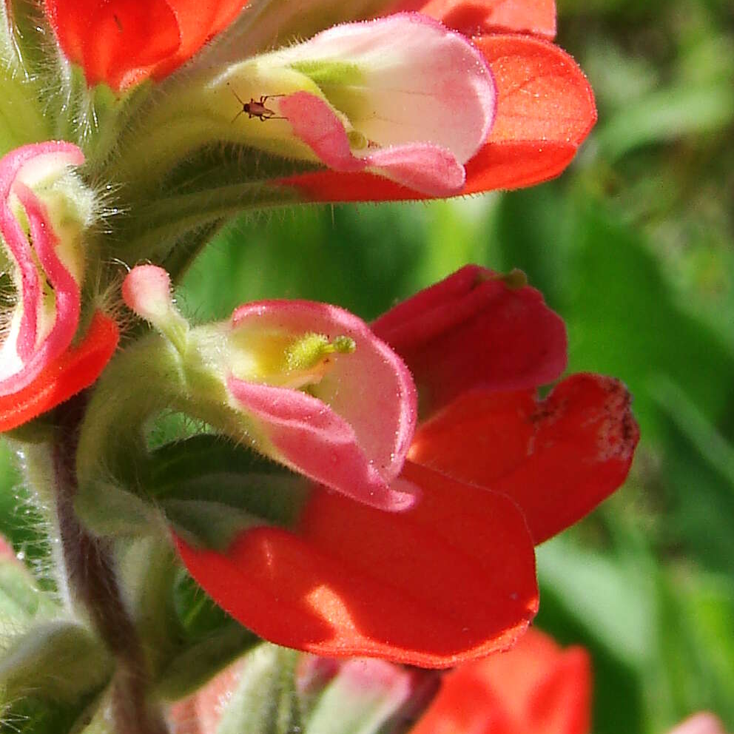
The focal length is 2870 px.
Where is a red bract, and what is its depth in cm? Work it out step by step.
Pixel: (451, 487)
Endpoints: (297, 649), (564, 332)
Span in pixels = √((564 − 297)² + (649 − 332)²) = 414 px
True span ≈ 2.1 cm
Depth = focal length × true span / span in pixels = 2870 × 2.1 / 414 = 14.6 cm
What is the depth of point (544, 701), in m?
0.20
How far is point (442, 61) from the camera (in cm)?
14.6
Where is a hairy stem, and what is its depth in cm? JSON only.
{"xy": [109, 622], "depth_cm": 16.0}
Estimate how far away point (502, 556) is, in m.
0.14
